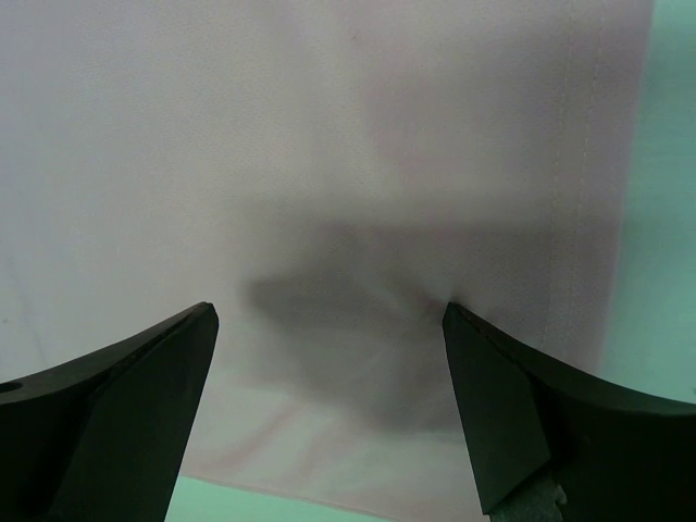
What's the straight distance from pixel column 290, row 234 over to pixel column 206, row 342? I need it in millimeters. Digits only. 47
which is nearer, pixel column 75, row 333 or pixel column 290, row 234 pixel column 290, row 234
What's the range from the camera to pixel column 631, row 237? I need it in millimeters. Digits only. 119
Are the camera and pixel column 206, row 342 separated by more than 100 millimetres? yes
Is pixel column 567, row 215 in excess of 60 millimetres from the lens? yes
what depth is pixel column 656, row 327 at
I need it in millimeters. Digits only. 129
